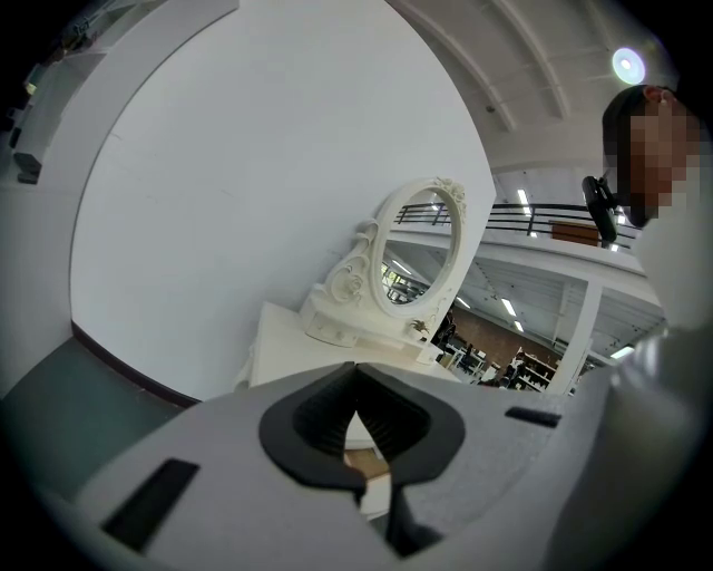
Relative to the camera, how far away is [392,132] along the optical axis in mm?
564

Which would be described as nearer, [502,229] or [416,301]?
[416,301]

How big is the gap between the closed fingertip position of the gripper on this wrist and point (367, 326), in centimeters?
47.2

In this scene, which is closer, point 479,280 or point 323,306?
point 323,306

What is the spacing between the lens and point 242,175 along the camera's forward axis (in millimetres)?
419

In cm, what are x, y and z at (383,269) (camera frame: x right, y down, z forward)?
(11.8, -5.1, 68.7)

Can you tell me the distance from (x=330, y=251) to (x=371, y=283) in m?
0.198

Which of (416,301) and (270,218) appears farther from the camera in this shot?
(416,301)

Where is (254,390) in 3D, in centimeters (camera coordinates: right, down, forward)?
(-5.1, 5.5, 6.8)

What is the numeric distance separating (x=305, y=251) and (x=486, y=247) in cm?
335.1

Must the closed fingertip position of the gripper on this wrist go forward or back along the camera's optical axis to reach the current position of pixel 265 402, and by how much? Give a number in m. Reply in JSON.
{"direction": "back", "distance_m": 0.049}

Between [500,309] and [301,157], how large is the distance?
237.83 inches

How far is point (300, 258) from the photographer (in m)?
0.570

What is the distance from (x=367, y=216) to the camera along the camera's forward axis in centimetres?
62.9

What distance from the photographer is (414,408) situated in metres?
0.060

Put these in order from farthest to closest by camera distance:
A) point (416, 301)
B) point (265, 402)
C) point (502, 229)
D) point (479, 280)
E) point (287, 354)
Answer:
point (479, 280)
point (502, 229)
point (416, 301)
point (287, 354)
point (265, 402)

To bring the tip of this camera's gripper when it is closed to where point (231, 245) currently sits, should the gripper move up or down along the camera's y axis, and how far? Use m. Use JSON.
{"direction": "up", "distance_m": 0.169}

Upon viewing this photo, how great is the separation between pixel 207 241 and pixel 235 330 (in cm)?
32.5

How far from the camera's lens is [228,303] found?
0.497 metres

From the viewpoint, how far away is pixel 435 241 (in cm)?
84.3

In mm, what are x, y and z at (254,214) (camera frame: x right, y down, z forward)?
(-323, -215, 471)

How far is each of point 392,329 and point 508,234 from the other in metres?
3.186

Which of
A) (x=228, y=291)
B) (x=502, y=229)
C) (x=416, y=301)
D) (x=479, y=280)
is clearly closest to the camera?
(x=228, y=291)

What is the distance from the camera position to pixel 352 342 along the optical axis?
543mm

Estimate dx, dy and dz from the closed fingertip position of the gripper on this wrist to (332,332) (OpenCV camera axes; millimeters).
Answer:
(-76, 101, 376)

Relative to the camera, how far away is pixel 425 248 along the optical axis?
0.838 metres

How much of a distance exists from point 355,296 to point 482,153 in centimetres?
134.1
